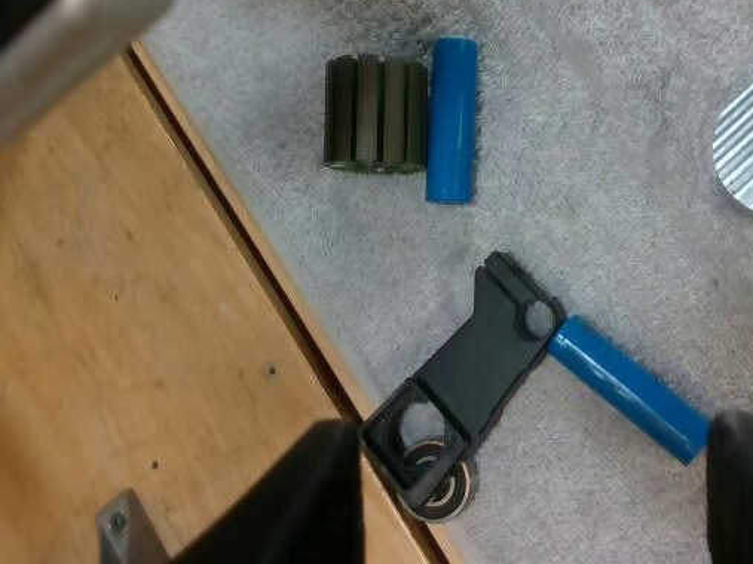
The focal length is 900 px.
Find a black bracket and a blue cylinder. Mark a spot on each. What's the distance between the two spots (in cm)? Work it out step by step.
Black bracket: pixel (480, 367), depth ≈ 34.4 cm
Blue cylinder: pixel (626, 385), depth ≈ 32.4 cm
Difference across the image ≈ 5.2 cm
Depth difference = 34.4 - 32.4 = 2.0 cm
Straight-line distance = √(difference across the image² + depth difference²) = √(5.2² + 2.0²) = 5.6 cm
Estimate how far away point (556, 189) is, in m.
0.353
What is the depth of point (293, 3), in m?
0.394
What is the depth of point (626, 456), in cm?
33.7
